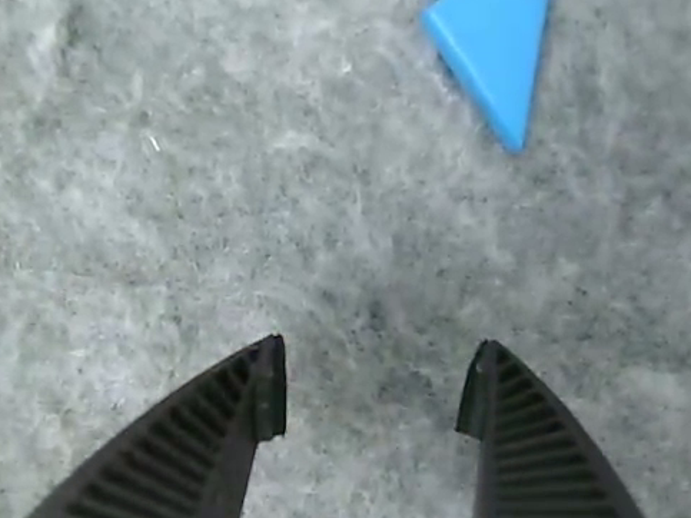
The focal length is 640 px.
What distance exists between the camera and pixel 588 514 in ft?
0.29

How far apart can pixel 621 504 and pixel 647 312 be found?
0.07m

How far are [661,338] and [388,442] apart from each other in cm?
6.5

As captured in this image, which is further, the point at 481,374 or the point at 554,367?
the point at 554,367

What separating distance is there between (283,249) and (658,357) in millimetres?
87

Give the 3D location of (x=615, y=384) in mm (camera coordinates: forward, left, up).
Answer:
(147, -61, -28)

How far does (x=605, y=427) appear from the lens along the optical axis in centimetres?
14.7

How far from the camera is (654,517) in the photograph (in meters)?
0.15

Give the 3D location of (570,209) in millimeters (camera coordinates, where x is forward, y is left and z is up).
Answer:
(143, -49, 11)

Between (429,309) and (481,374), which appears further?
(429,309)

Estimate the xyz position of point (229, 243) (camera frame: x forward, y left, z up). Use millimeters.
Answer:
(138, 25, 3)

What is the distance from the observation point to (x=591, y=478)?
9.4 cm

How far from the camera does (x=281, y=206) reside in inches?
5.43

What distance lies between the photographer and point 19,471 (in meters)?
0.14

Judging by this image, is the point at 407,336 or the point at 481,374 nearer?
the point at 481,374

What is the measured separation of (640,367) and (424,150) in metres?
0.07

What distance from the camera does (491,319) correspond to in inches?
5.66

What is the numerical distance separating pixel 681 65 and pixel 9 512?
0.17 metres

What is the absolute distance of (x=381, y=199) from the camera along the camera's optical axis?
0.14 metres

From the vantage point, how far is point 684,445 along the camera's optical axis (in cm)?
14.9
